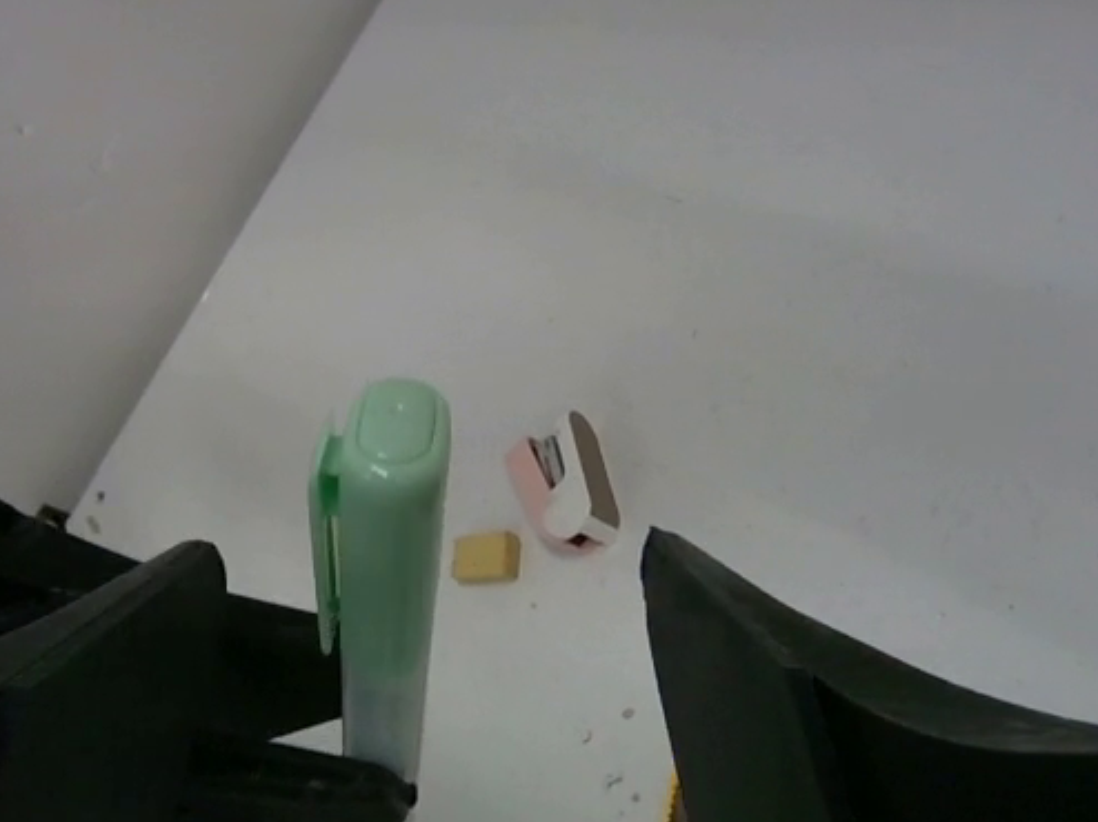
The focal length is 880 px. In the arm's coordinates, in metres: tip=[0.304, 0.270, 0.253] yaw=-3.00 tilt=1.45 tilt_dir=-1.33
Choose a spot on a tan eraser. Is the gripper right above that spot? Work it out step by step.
Tan eraser: at (485, 558)
Going straight down, the gripper lands at: (857, 763)
Error right in the image: about -0.145 m
Error up in the image: about 0.112 m
Image right, in the arm's axes = (cos(yaw), sin(yaw)) = (cos(-3.00), sin(-3.00)) = (-0.990, -0.141)
Image up, in the arm's axes = (-sin(yaw), cos(yaw)) = (0.141, -0.990)
Move = error right * image right + error up * image up = -0.145 * (-0.990, -0.141) + 0.112 * (0.141, -0.990) = (0.159, -0.090) m
Target = tip + move = (0.304, 0.270) + (0.159, -0.090) = (0.463, 0.180) m
Distance to move = sqrt(0.159^2 + (-0.090)^2) = 0.183 m
Lined up (within 0.02 m)? 0.183 >= 0.02, so no
